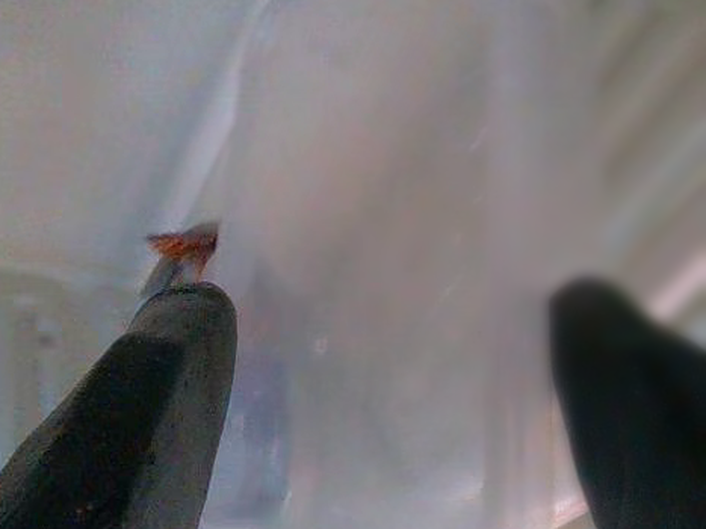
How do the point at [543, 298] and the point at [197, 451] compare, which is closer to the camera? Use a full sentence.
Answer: Of the point at [543, 298] and the point at [197, 451], the lower depth value goes to the point at [197, 451].
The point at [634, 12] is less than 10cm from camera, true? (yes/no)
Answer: no
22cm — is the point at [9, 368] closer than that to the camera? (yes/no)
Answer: no
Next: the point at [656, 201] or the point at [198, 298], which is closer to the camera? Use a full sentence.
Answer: Checking the point at [656, 201] against the point at [198, 298], the one with less depth is the point at [198, 298].
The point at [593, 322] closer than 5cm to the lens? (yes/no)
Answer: no
